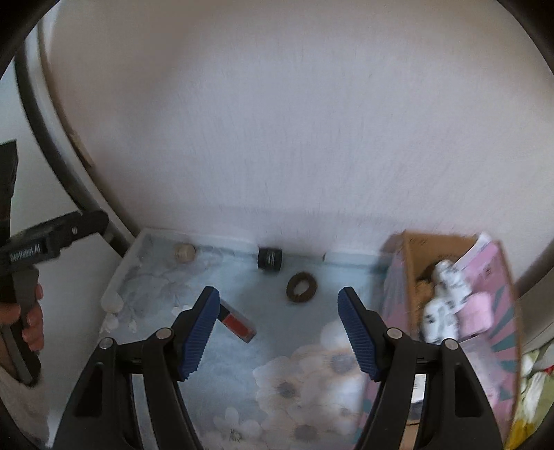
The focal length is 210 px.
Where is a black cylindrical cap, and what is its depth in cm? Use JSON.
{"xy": [270, 258], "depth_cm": 29.9}
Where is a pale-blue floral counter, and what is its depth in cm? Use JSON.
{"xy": [277, 398], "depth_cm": 19.4}
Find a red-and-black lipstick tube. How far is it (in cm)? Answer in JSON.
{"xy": [237, 320], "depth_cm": 25.6}
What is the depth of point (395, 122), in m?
0.143
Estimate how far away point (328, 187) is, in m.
0.215
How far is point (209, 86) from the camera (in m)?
0.151
